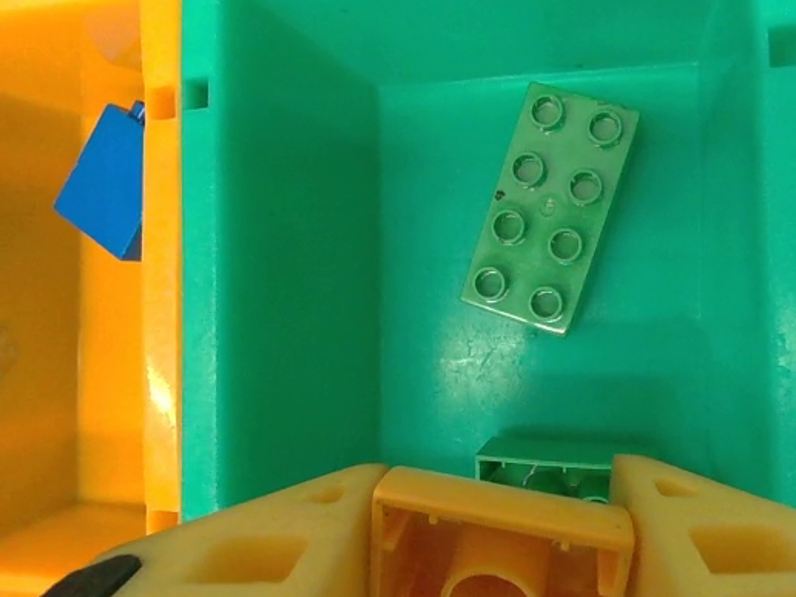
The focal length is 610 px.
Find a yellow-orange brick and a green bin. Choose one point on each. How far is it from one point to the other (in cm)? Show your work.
Yellow-orange brick: at (499, 565), depth ≈ 7.6 cm
Green bin: at (307, 195), depth ≈ 15.2 cm
Difference across the image ≈ 7.3 cm
Depth difference = 15.2 - 7.6 = 7.6 cm
Total distance = √(difference across the image² + depth difference²) = √(7.3² + 7.6²) = 10.5 cm
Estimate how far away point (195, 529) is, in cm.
6.9
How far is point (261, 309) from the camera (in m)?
0.132
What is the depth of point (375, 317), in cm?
19.0
